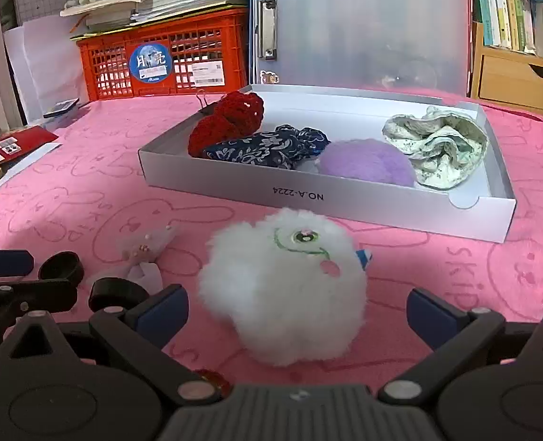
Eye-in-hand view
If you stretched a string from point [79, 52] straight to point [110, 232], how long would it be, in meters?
about 0.590 meters
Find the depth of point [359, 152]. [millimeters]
about 253 millimeters
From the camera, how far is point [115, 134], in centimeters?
about 45.5 centimeters
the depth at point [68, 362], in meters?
about 0.061 meters
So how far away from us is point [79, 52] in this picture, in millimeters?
about 620 millimeters
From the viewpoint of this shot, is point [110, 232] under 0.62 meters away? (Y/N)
Y
